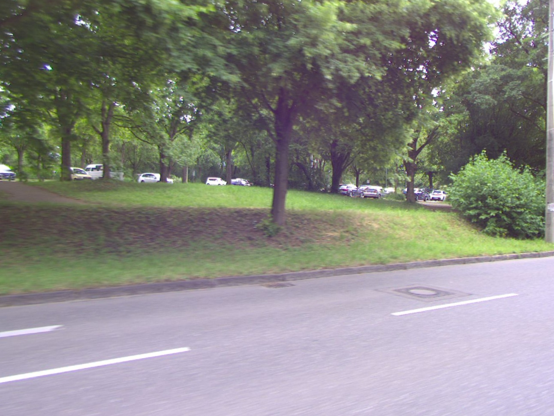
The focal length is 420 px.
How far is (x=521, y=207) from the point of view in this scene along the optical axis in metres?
17.6

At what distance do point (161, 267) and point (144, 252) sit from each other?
1524 millimetres

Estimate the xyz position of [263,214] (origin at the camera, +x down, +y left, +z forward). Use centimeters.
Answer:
(18, 44, 1409)

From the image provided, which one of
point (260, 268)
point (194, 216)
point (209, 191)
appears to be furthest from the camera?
point (209, 191)

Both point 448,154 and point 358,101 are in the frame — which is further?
point 448,154

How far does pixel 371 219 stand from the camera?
15.7m

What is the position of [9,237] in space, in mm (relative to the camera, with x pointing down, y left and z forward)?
(636, 5984, 9475)

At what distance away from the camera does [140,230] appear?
11171mm

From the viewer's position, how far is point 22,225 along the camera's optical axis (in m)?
10.1

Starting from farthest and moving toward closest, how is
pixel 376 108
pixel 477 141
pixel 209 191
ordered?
1. pixel 477 141
2. pixel 209 191
3. pixel 376 108

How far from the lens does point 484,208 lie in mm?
17767

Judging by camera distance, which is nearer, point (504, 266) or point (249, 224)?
point (504, 266)

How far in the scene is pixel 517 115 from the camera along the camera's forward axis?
2484 centimetres

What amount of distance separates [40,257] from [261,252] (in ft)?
15.7

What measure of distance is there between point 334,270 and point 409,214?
8753mm

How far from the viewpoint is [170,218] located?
1227 centimetres

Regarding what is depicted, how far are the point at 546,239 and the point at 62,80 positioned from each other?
1661cm

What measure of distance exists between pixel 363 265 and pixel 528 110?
22.0m

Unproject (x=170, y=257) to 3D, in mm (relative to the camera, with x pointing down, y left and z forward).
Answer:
(1028, 2311, 9160)

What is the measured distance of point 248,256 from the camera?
31.8 ft

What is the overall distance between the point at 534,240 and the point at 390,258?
7896 millimetres

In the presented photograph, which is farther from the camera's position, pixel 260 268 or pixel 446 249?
pixel 446 249

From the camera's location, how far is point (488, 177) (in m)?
17.3
